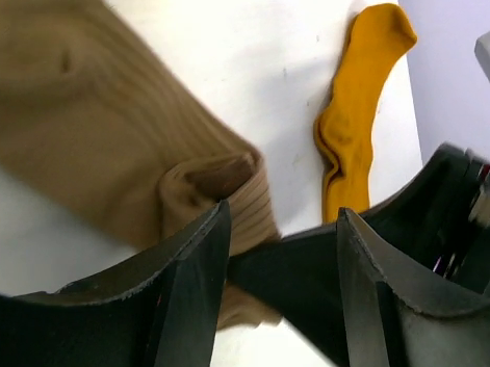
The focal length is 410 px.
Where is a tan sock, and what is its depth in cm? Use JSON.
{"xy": [75, 107], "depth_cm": 15.3}
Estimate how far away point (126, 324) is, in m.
0.062
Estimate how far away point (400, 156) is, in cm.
48.8
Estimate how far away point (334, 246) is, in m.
0.177
